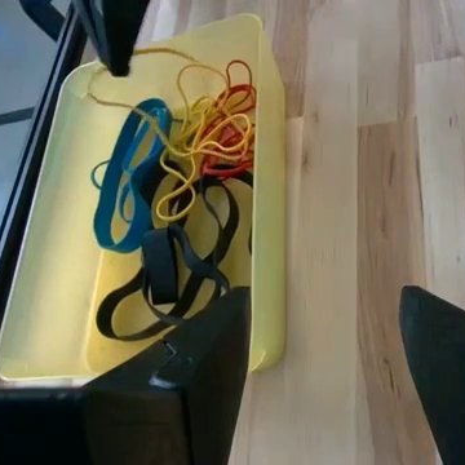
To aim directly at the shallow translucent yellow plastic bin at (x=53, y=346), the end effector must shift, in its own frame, down.
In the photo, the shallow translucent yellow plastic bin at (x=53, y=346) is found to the left of the gripper.
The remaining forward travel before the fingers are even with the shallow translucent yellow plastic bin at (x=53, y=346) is 6.5 inches.
